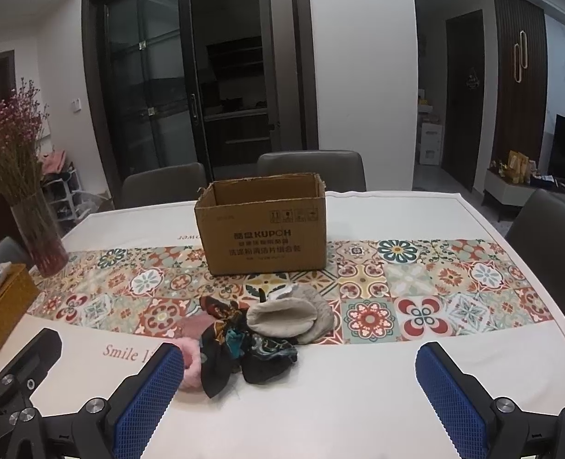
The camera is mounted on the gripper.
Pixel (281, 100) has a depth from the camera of 1.72 m.
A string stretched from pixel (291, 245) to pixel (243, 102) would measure 3.65 m.
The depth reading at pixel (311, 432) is 0.27 m.
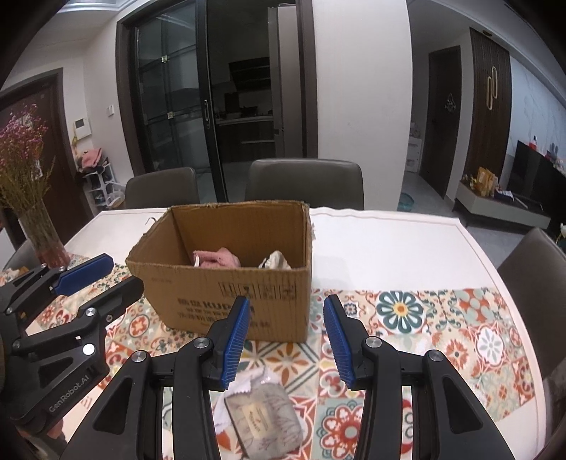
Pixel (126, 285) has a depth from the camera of 0.11 m.
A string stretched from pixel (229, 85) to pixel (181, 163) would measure 2.23 m.
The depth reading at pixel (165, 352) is 0.28 m.
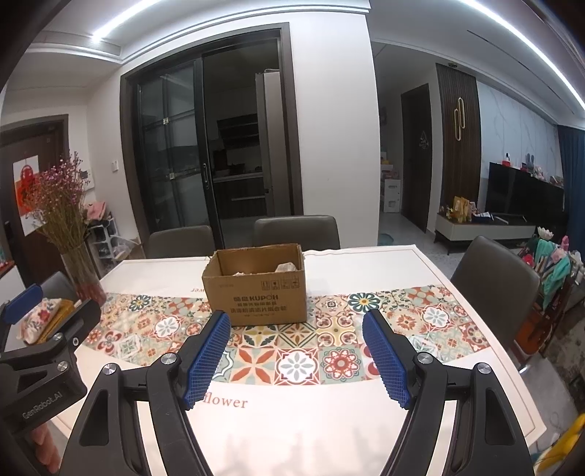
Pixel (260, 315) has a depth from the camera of 0.52 m.
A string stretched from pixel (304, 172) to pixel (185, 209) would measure 1.08 m.
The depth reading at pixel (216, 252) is 0.59 m.
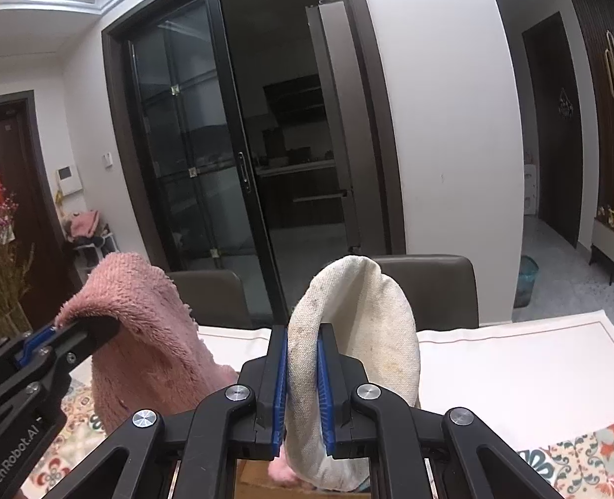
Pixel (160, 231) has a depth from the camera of 1.85 m.
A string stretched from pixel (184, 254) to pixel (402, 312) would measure 1.97 m.
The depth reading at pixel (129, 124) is 1.57 m.
